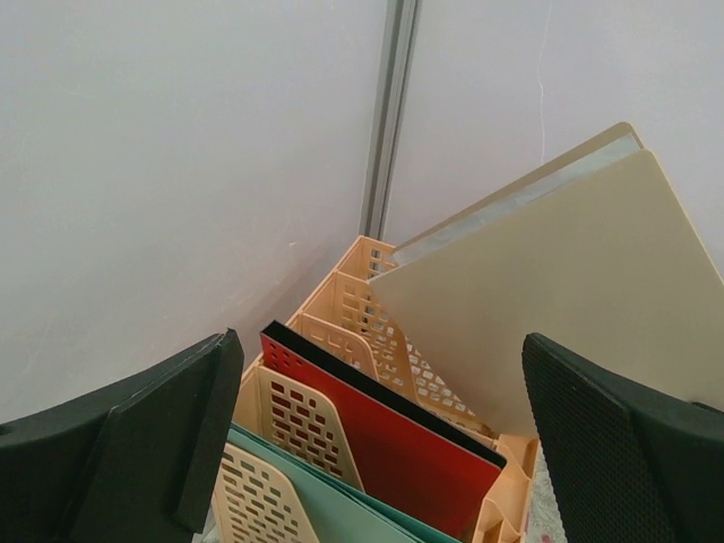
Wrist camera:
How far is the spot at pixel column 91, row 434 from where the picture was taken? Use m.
0.077 m
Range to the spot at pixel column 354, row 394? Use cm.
41.6 cm
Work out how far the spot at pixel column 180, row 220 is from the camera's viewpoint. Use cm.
42.2 cm
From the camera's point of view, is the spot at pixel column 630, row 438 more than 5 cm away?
Yes
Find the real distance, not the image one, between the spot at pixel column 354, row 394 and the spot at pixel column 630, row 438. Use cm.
34.8 cm
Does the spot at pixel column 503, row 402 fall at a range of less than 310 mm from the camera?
No
